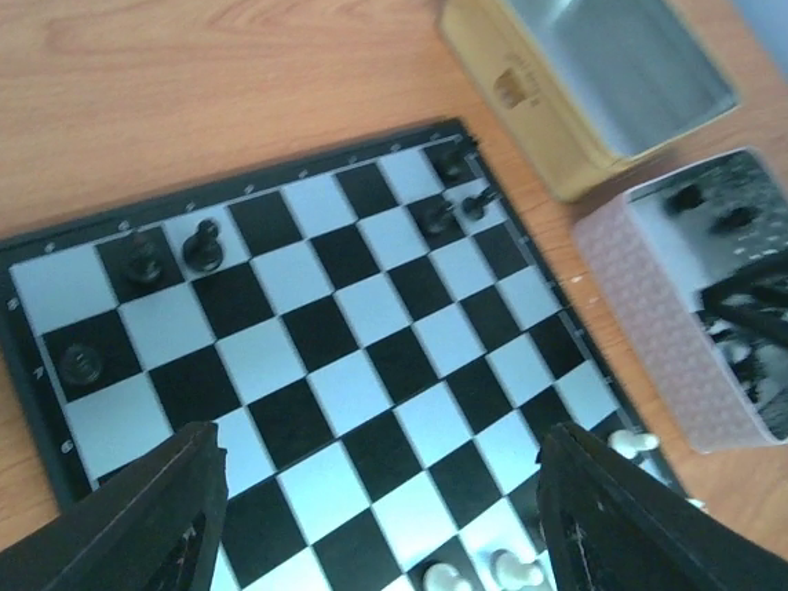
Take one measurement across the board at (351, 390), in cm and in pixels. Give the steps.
Actual size ~ 28.0 cm
Edge pixels: (48, 476), (581, 326)
Apparent size = sqrt((581 - 48)**2 + (476 - 326)**2) = 554 px
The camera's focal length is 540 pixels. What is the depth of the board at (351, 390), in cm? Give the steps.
Distance = focal length * actual size / apparent size = 540 * 28.0 / 554 = 27.3 cm
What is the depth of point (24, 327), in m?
0.218
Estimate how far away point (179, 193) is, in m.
0.266
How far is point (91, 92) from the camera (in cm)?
28.6
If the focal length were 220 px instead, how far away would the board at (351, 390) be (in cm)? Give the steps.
Distance = focal length * actual size / apparent size = 220 * 28.0 / 554 = 11.1 cm
